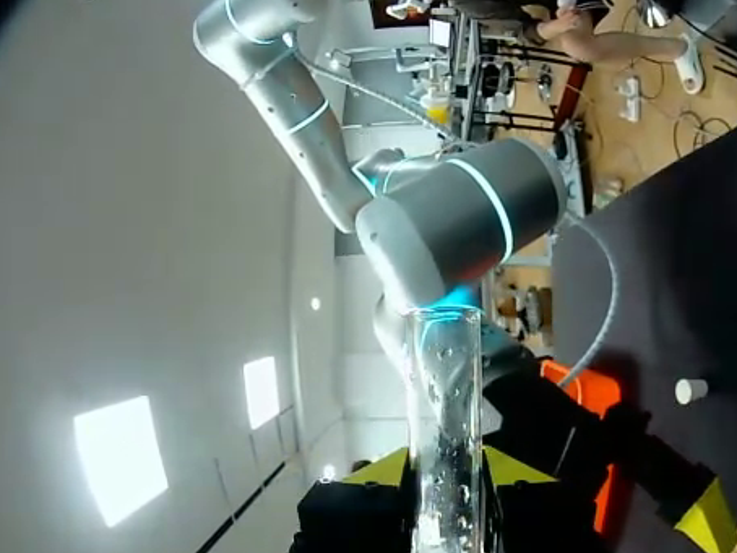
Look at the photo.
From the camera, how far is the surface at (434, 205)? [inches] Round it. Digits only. 10
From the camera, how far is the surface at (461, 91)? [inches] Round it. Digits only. 81
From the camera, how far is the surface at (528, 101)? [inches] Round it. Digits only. 115
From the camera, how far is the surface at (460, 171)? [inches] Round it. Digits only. 10
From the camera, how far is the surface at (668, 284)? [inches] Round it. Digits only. 10
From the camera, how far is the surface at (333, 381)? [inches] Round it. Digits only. 203
